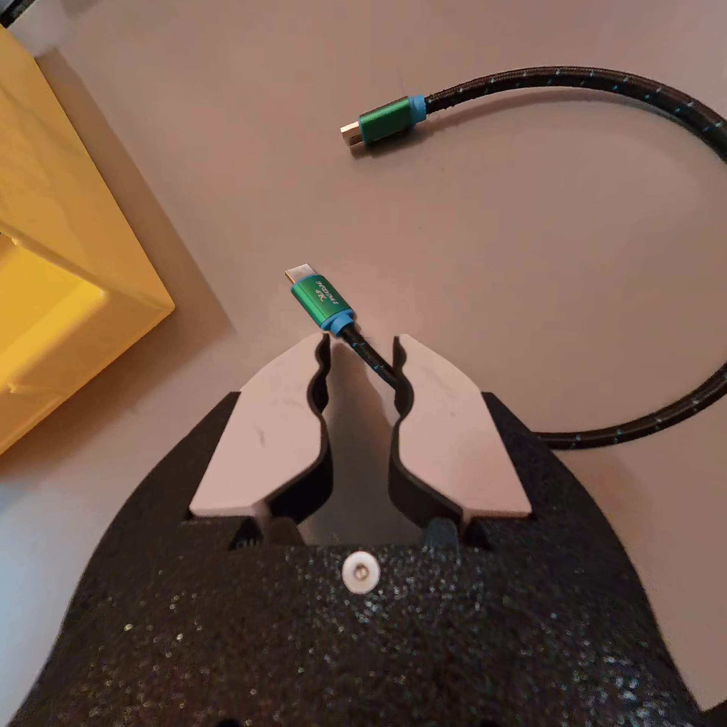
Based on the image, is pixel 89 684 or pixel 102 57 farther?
pixel 102 57

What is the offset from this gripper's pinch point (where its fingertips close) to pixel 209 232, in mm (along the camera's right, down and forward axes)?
(-90, -67, 37)

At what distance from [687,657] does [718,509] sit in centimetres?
5.3

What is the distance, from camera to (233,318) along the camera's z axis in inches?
6.61

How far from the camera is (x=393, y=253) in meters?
0.153

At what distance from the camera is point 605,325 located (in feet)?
0.421

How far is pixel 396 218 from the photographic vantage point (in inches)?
6.13

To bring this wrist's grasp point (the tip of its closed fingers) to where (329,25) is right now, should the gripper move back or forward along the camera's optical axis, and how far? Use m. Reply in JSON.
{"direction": "forward", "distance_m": 0.039}

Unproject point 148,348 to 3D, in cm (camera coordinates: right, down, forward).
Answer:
(-12.5, -0.9, 17.7)

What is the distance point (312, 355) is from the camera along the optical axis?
0.358ft

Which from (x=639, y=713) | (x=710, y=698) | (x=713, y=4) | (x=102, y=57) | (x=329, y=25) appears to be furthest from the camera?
(x=102, y=57)

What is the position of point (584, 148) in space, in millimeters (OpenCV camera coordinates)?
(101, -99, 140)

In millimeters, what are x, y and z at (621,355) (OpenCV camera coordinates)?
(106, -3, 125)

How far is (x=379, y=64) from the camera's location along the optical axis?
0.559 feet

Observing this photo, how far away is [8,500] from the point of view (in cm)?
18.3

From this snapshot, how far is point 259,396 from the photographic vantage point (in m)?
0.091

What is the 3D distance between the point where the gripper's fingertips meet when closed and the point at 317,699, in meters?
0.118

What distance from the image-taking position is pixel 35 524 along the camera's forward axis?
0.176 metres

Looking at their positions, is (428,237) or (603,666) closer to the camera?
(603,666)

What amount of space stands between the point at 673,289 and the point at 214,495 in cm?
17.9

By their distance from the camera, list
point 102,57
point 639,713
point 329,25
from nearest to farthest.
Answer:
point 639,713, point 329,25, point 102,57

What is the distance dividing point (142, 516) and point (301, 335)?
0.108 metres

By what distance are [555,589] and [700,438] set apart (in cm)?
11.7

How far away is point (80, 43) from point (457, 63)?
0.283 m

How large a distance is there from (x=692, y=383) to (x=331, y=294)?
152 mm

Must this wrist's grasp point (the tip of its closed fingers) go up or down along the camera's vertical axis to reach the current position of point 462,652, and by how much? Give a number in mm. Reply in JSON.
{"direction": "down", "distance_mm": 50}

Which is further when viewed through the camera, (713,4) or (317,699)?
(713,4)
